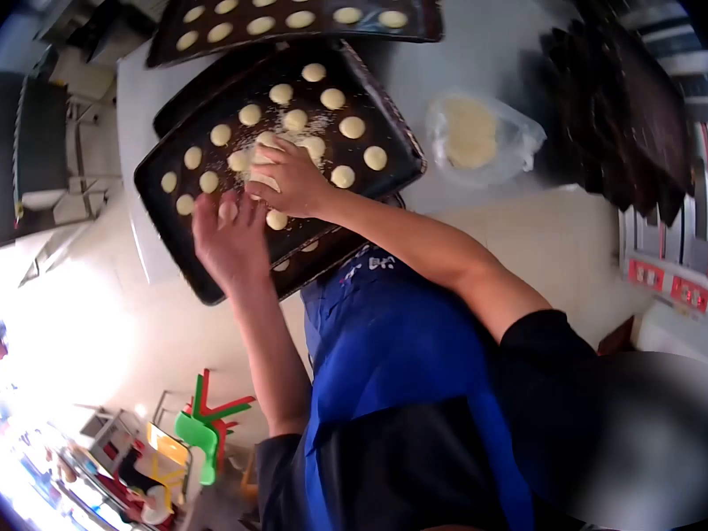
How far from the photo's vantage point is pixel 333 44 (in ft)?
1.509

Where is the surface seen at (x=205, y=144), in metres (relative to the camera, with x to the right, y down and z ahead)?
(-0.344, -0.279, 0.522)

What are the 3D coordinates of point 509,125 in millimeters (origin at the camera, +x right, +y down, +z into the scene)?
(391, -347, 535)

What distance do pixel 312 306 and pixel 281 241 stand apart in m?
0.159

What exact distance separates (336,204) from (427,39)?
355 millimetres

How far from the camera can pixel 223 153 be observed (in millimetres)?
531

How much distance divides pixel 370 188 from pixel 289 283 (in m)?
0.300

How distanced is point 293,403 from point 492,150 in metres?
0.697

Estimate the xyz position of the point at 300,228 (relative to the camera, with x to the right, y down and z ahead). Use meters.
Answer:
(-0.116, -0.081, 0.588)

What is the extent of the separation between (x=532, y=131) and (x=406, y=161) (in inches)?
12.74

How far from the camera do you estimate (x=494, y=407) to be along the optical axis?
0.184 m

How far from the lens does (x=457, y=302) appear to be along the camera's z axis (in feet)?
1.187

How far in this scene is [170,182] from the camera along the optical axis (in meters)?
0.526

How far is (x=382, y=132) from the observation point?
1.775 feet

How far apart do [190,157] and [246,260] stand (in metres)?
0.394

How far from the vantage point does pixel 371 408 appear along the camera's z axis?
0.226 metres

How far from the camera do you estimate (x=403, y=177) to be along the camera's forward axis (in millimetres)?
562

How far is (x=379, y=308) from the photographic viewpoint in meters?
0.375
